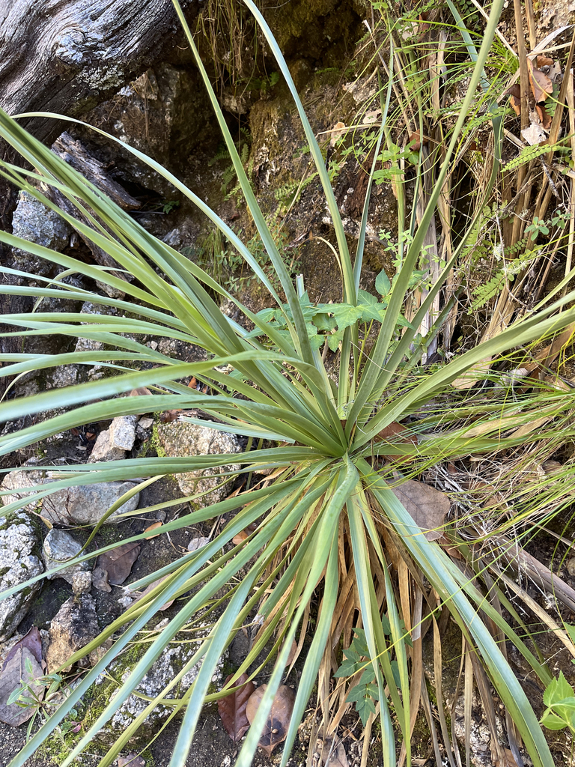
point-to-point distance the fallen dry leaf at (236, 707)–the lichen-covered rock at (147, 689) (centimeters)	11
